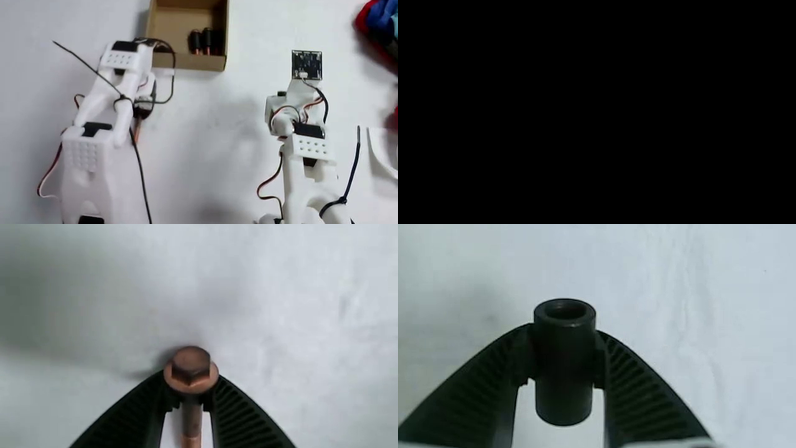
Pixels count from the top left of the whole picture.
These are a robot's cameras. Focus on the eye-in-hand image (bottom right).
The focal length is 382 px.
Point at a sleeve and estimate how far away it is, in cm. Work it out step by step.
Location: (564, 373)
Edge pixels: (565, 299), (570, 425)
Span in pixels = sqrt((570 - 565)^2 + (425 - 299)^2) = 126 px
Actual span ≈ 4.3 cm
Depth = focal length * actual span / span in pixels = 382 * 4.3 / 126 = 13.0 cm
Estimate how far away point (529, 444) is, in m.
0.168
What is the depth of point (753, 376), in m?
0.177
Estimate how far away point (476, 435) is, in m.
0.084
